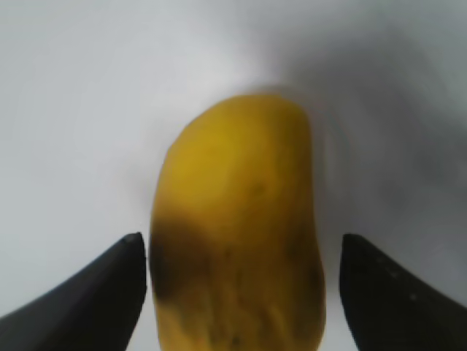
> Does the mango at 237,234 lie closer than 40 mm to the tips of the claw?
Yes.
